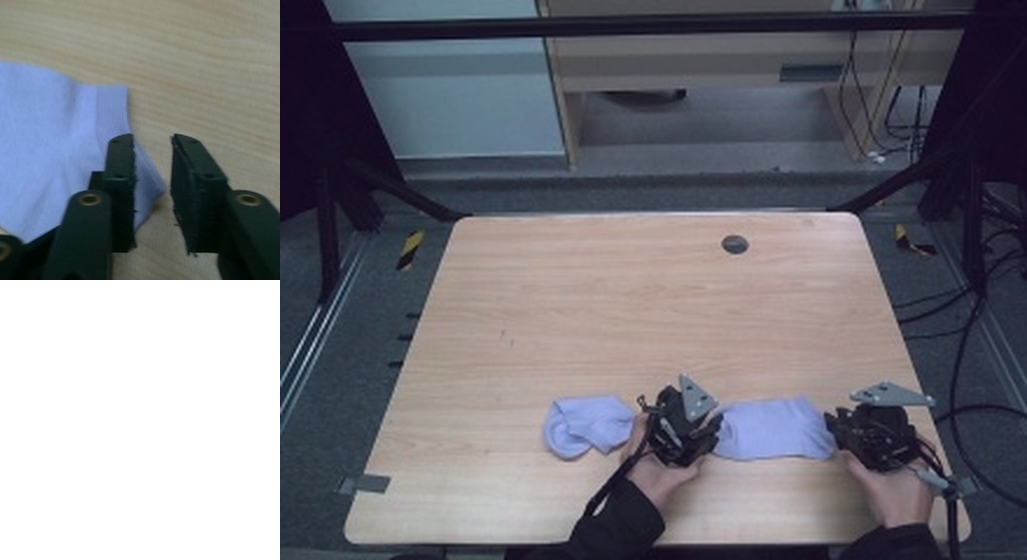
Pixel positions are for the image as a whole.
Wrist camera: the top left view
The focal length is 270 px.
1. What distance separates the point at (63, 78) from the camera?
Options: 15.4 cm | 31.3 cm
15.4 cm
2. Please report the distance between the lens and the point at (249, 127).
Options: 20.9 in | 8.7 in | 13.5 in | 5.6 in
5.6 in
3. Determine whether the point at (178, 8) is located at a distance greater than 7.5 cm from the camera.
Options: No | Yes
Yes
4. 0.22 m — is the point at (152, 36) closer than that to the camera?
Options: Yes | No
Yes
